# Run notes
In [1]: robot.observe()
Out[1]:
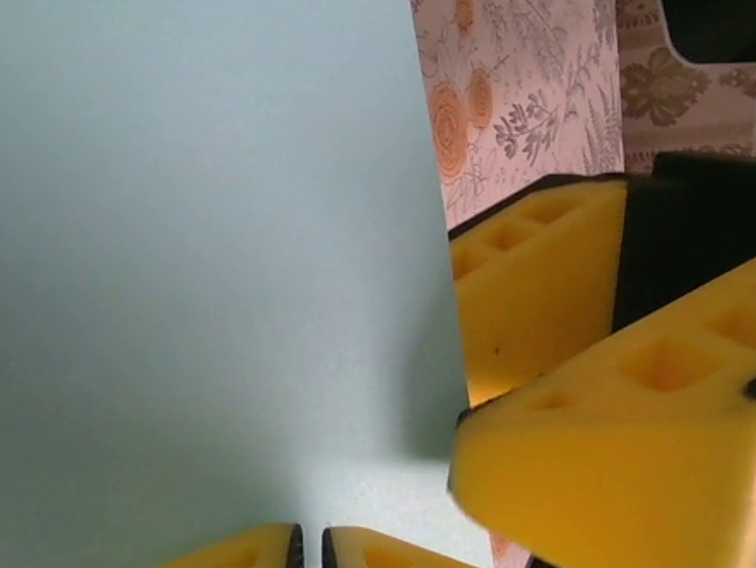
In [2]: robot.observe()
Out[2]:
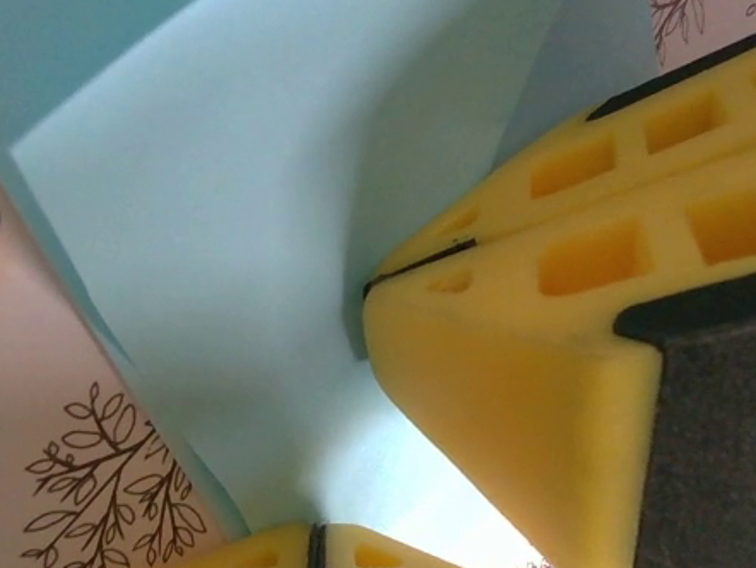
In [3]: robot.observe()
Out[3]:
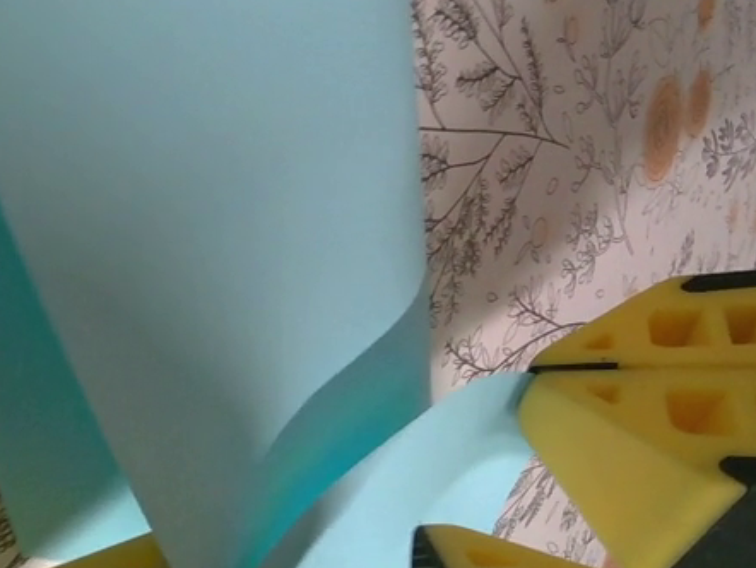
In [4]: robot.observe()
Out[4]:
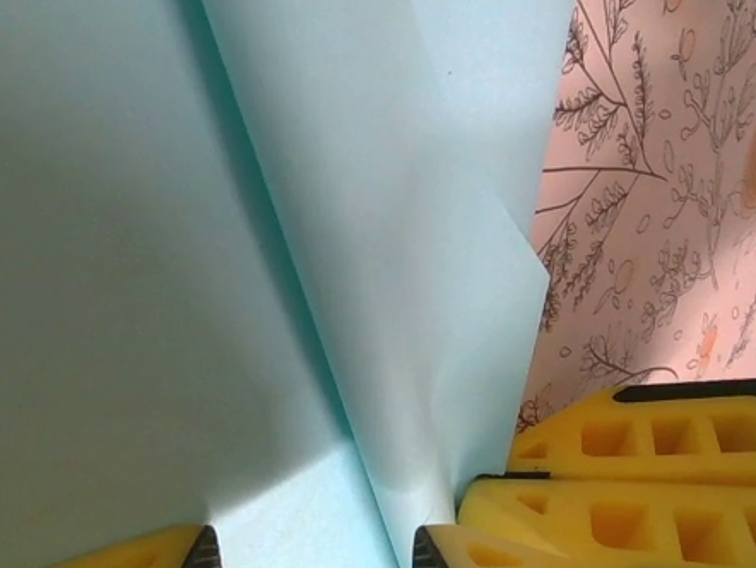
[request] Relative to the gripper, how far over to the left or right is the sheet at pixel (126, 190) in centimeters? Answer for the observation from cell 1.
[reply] 2.3 left
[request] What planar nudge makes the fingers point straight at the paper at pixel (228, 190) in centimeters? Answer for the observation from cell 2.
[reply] 1.0 left, 5.1 up
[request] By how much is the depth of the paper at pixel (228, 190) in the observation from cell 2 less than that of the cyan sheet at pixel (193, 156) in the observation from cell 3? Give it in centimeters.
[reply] 2.0
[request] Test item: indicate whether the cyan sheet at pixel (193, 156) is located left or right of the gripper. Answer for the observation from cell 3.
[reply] left
